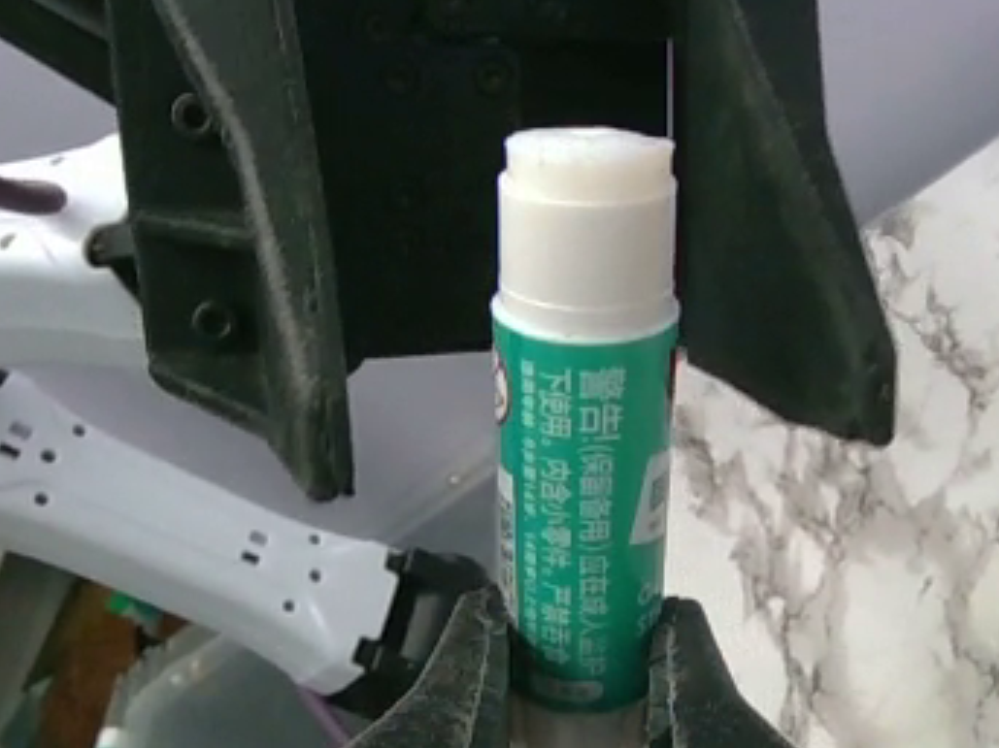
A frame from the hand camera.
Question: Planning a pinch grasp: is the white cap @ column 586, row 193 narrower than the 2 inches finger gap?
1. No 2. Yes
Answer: 2

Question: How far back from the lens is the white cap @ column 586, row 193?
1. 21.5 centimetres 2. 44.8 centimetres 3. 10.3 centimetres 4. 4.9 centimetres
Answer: 3

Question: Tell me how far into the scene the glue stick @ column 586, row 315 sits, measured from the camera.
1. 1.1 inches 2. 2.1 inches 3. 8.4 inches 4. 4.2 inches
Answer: 4

